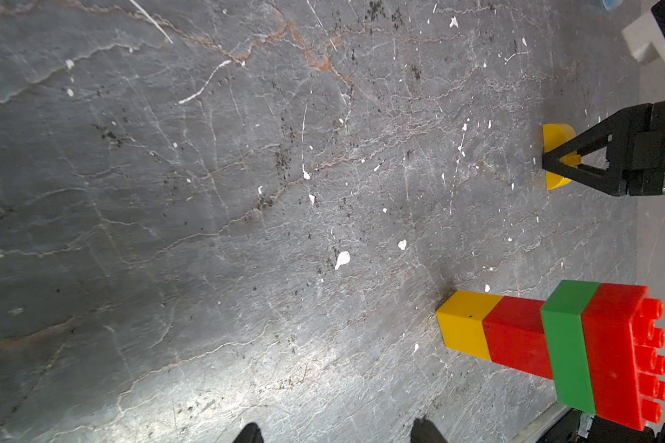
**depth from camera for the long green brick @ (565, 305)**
Looks like 16.7 centimeters.

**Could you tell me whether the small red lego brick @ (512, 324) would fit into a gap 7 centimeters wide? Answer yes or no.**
Yes.

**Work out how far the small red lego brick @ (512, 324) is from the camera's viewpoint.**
I'd say 19.4 centimeters.

